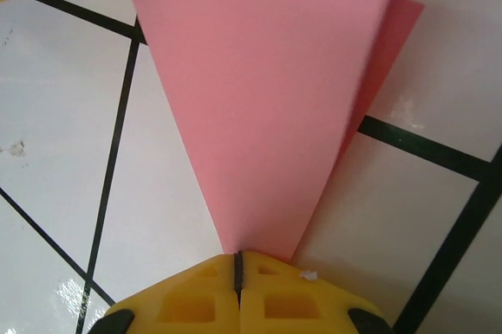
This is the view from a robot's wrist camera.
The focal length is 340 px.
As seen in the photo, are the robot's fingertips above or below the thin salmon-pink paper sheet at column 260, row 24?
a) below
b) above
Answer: a
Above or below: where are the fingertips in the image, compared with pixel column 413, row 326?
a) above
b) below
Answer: a
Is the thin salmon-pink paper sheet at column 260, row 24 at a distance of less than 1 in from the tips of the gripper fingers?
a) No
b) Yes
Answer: a
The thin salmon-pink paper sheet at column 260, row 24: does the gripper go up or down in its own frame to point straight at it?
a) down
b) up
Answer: b
